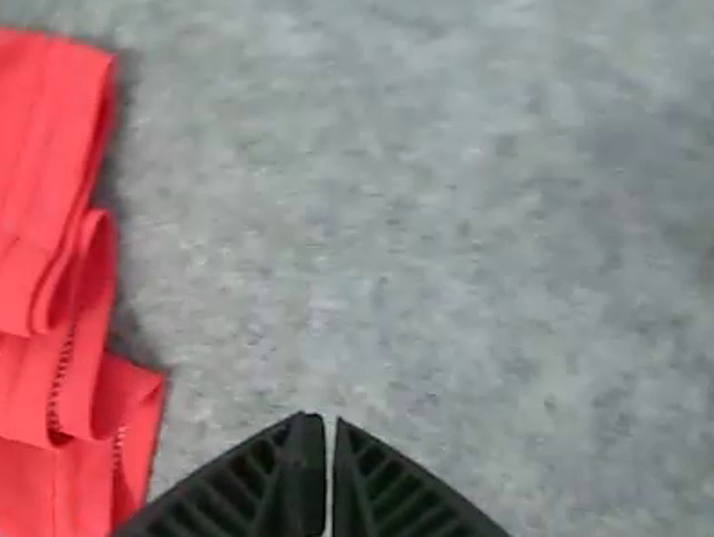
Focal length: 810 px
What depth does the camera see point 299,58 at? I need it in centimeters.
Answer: Estimated at 23.4 cm.
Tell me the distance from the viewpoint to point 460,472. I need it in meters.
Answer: It's about 0.256 m away.
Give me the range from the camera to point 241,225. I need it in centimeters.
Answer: Close to 24.2 cm.
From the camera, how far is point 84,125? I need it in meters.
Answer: Looks like 0.223 m.
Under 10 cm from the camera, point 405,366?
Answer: No.
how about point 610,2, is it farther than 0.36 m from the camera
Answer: No.
